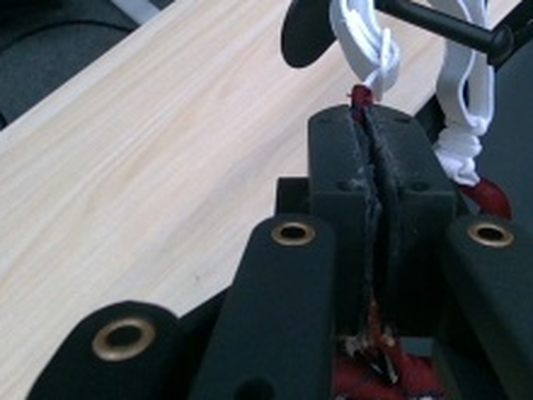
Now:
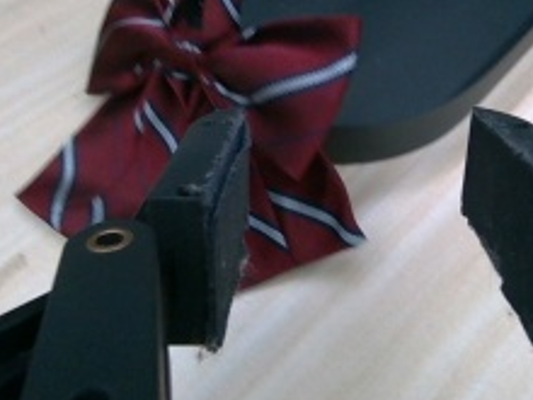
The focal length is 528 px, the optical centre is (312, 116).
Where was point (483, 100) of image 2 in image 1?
out of view
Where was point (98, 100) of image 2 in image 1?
hidden
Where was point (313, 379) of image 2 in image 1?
out of view
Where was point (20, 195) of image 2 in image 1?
out of view
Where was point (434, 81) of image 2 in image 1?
out of view
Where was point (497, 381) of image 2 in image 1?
out of view
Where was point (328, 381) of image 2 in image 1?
out of view
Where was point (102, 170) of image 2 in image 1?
out of view
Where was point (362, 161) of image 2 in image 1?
out of view
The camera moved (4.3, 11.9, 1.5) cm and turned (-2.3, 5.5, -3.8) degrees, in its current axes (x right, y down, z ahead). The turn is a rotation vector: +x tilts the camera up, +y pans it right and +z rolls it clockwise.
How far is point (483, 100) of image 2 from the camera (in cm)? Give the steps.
Same point in image 1: out of view, so can't triangulate
Depth by eye: about 23.6 cm
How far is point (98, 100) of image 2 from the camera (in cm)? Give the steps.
Same point in image 1: hidden, so can't triangulate
Depth by eye: about 24.7 cm
